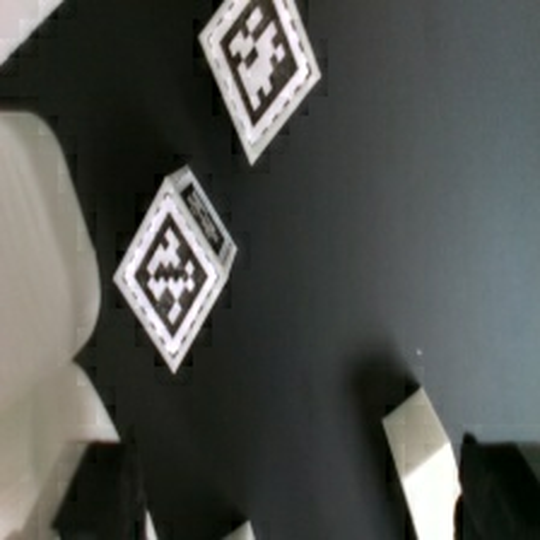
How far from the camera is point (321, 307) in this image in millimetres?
172

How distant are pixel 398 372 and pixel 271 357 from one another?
0.059 m

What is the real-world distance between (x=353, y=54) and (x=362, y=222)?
4.0 centimetres

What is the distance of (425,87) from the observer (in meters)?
0.159

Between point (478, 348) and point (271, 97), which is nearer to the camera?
point (271, 97)

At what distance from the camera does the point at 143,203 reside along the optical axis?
6.57 inches

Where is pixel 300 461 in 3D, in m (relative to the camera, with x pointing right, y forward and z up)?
(0.013, 0.182, -0.053)

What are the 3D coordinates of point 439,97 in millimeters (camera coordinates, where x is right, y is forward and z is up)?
(69, 159, 39)

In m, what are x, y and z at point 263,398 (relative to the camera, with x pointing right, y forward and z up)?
(-0.005, 0.178, -0.035)

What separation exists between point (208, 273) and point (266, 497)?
78mm

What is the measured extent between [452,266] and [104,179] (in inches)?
6.03

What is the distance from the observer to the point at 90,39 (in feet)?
0.520

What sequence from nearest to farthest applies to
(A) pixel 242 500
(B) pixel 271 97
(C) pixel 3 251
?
1. (C) pixel 3 251
2. (B) pixel 271 97
3. (A) pixel 242 500

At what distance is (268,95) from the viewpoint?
0.132 m

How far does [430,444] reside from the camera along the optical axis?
0.150 metres

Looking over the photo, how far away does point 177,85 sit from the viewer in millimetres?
160

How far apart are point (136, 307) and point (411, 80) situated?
0.397ft

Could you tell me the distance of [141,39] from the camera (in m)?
0.158

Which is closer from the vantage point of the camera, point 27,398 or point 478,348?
point 27,398

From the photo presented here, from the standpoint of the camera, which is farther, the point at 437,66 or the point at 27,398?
the point at 437,66

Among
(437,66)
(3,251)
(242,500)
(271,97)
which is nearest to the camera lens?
(3,251)

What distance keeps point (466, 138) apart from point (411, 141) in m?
0.023

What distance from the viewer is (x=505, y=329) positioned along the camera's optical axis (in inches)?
6.75
